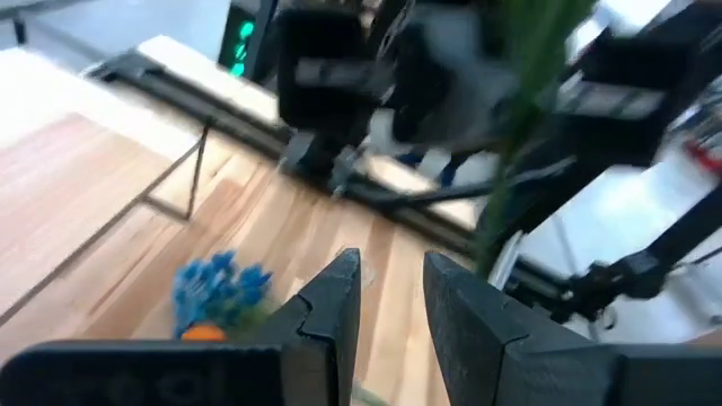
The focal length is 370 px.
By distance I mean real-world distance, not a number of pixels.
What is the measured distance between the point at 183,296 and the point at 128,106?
0.211 metres

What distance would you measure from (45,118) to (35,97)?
0.031m

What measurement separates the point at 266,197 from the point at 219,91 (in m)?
0.263

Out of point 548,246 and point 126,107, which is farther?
point 548,246

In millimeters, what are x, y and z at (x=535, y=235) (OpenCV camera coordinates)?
(1297, 221, 2746)

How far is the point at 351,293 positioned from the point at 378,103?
0.431 ft

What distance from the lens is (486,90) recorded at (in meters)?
0.114

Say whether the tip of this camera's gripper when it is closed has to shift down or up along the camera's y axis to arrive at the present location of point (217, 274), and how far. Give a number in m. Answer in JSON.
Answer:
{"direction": "down", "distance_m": 0.061}

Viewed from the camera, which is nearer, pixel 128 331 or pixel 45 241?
pixel 45 241

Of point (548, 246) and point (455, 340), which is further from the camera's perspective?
point (548, 246)

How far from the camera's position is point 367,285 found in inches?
21.99

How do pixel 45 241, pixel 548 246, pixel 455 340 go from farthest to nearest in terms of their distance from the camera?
pixel 548 246 > pixel 45 241 > pixel 455 340

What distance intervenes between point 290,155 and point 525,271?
52.1 centimetres

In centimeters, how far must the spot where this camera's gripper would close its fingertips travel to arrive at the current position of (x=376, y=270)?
48.8

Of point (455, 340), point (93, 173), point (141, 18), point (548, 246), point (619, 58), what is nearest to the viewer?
point (455, 340)

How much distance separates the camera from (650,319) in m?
2.652

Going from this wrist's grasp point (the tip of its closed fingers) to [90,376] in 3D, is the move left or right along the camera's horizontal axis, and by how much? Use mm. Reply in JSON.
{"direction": "left", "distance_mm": 37}

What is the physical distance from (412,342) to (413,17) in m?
0.467

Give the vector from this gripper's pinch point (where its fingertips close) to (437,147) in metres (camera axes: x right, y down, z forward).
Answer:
(0.021, -0.044, 0.044)

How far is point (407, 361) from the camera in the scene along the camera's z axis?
1.648ft

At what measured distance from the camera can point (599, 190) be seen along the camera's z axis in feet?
13.115

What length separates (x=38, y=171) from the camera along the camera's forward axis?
0.292 meters

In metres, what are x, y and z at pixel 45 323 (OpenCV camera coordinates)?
(-0.308, 0.114, 0.350)

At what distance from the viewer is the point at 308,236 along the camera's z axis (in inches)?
22.57

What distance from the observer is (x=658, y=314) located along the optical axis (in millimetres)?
2755

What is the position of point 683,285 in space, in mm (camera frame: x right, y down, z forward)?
(2906, 728, 3282)

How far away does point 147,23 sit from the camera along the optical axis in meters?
2.209
